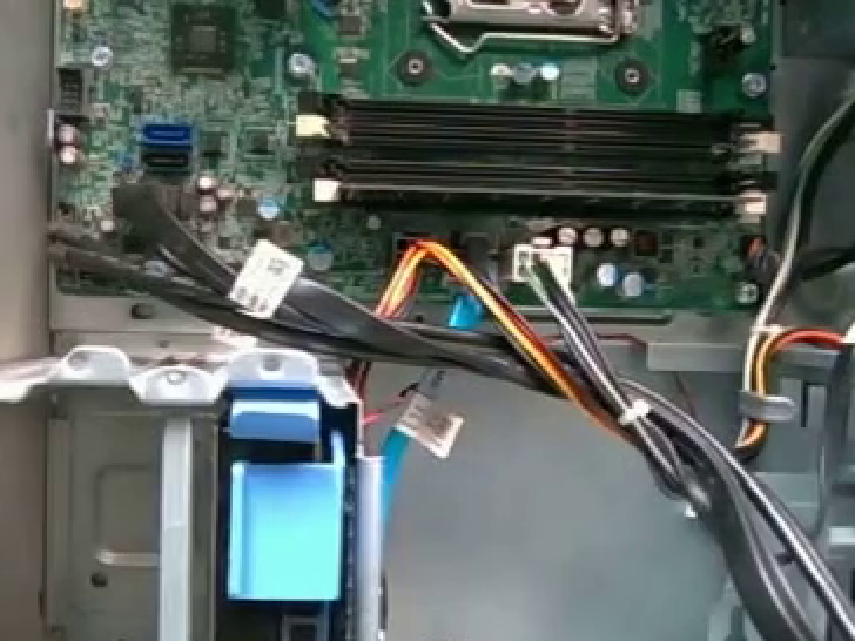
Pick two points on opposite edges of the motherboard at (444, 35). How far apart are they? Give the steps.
Physical size ≈ 24.3 cm
Edge pixels: (58, 28), (771, 42)
Size in pixels = sqrt((771 - 58)^2 + (42 - 28)^2) = 713 px
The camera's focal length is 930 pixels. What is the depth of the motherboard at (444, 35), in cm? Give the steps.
Distance from the camera = focal length * physical size / size in pixels = 930 * 24.3 / 713 = 31.7 cm
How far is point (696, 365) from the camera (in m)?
0.328
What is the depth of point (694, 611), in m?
0.346
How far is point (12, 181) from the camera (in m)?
0.269
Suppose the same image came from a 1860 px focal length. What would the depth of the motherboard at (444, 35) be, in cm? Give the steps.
Distance from the camera = focal length * physical size / size in pixels = 1860 * 24.3 / 713 = 63.4 cm
